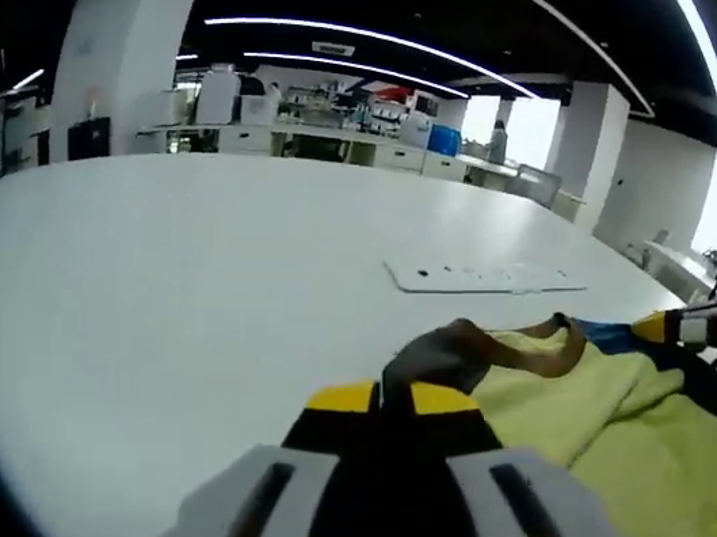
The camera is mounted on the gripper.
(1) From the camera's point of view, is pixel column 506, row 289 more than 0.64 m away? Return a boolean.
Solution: False
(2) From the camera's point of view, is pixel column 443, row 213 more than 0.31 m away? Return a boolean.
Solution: True
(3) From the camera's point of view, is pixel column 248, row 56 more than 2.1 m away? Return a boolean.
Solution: True
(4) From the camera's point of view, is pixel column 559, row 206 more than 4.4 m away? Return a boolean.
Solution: False
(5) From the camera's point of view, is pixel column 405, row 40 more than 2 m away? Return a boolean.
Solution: True
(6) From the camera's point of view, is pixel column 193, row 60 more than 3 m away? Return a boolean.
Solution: True
